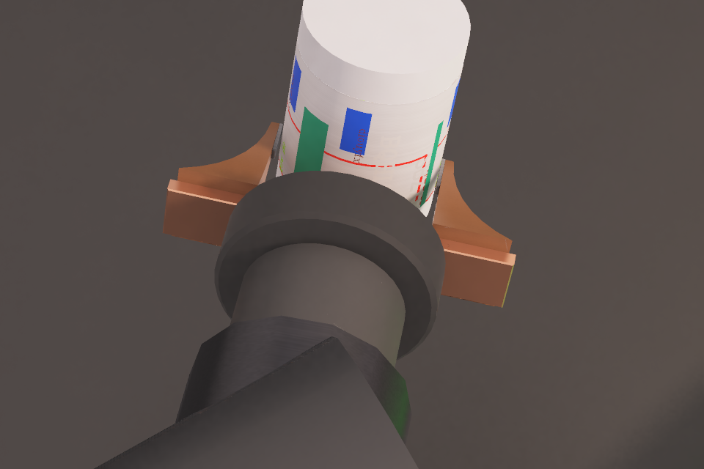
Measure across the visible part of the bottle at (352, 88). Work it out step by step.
Physical size ≈ 6.1 cm
Endpoints: (292, 75), (452, 110)
Apparent size = √((452 - 292)² + (110 - 75)²) = 164 px
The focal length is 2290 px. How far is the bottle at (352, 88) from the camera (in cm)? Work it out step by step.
Distance from the camera = focal length · physical size / apparent size = 2290 · 6.1 / 164 = 85.2 cm
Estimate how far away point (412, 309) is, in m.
0.83
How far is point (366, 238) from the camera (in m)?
0.81
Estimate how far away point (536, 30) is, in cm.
122.4
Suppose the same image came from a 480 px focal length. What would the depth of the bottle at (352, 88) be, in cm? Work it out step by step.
Distance from the camera = focal length · physical size / apparent size = 480 · 6.1 / 164 = 17.9 cm
